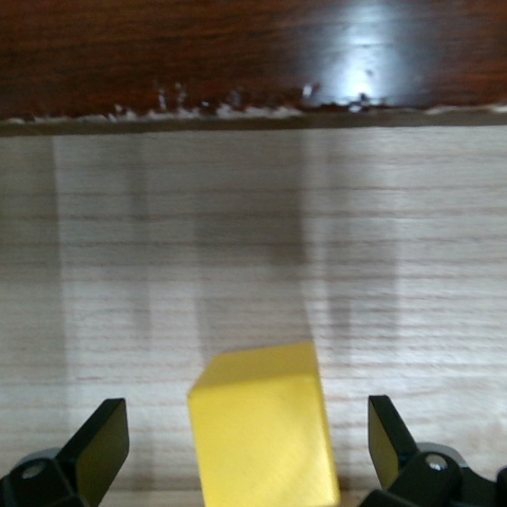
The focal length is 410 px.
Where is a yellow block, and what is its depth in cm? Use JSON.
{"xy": [264, 428], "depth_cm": 14.3}
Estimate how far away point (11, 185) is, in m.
0.197
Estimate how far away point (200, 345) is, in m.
0.195
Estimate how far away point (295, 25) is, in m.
0.101
